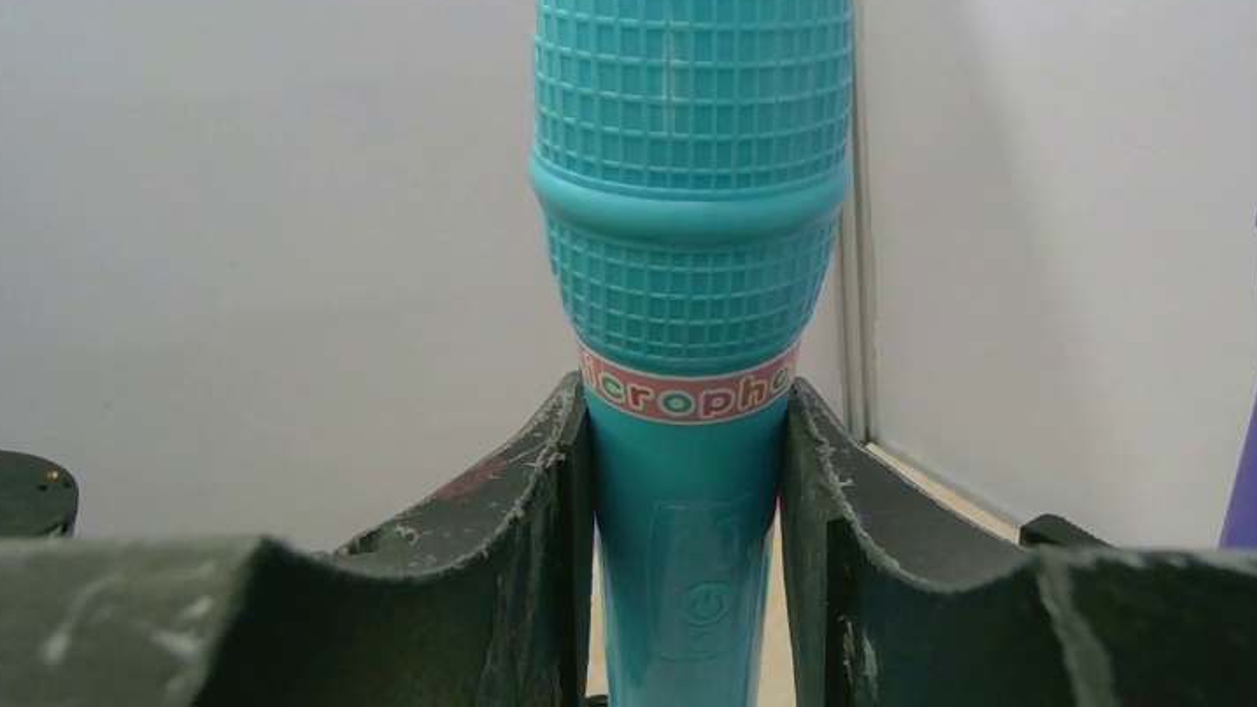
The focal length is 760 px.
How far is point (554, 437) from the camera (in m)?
0.109
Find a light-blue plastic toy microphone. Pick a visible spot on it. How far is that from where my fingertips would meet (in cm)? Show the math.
Where the fingertips would meet: pixel (697, 396), depth ≈ 14.9 cm
Light-blue plastic toy microphone: pixel (693, 30), depth ≈ 8.3 cm
Ahead = object depth − fingertip depth = 8.3 − 14.9 = -6.6 cm
Right of the fingertips ≈ 0.1 cm
Down from the fingertips ≈ -4.9 cm
Total distance = √(ahead² + right² + down²) = √((-6.6)² + 0.1² + (-4.9)²) = 8.2 cm
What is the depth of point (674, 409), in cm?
10.8
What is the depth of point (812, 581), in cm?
10.4
